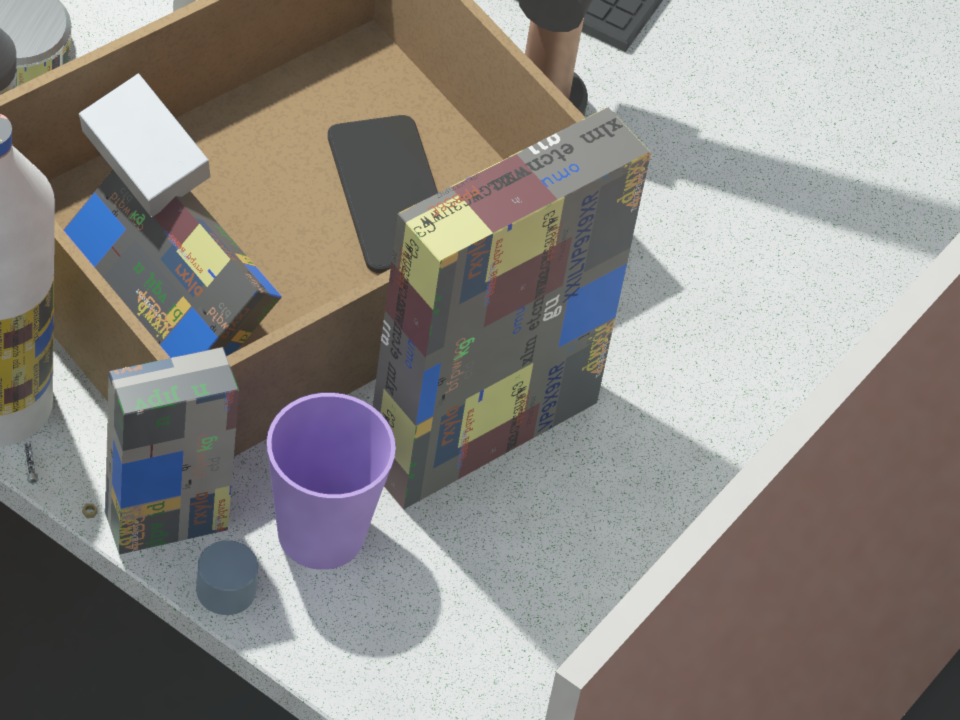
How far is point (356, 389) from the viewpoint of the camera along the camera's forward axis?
8.859 feet

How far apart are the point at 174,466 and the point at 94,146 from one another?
0.372 m

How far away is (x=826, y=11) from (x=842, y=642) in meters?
0.523

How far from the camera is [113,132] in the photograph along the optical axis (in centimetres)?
266.6

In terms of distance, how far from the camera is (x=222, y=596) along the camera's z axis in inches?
100.38

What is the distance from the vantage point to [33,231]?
2459 millimetres

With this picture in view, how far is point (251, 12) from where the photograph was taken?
2799 millimetres

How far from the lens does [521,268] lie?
8.141 ft

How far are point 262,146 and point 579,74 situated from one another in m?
0.272

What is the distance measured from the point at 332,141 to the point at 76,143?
0.666ft

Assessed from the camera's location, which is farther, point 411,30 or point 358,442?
point 411,30

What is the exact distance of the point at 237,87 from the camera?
2.862 meters

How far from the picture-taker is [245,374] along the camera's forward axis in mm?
2575

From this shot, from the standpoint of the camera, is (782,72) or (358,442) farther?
(782,72)

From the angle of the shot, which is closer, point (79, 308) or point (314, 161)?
point (79, 308)

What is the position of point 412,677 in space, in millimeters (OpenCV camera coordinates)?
(-48, 226, 2555)

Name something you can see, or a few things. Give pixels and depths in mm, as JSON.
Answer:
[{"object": "cup", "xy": [331, 464], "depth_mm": 2608}, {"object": "block", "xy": [144, 145], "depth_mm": 2663}]

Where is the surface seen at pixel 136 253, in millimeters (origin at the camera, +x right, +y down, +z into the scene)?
(-257, -80, 2685)
